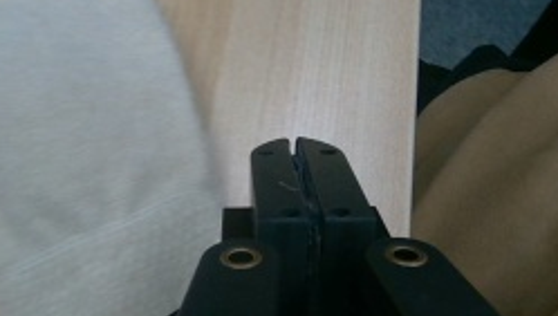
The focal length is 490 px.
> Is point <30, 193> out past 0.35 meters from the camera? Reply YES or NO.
NO.
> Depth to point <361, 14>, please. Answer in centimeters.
21.3 centimeters.
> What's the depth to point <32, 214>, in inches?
6.1 inches.
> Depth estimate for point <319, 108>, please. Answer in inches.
7.6 inches.
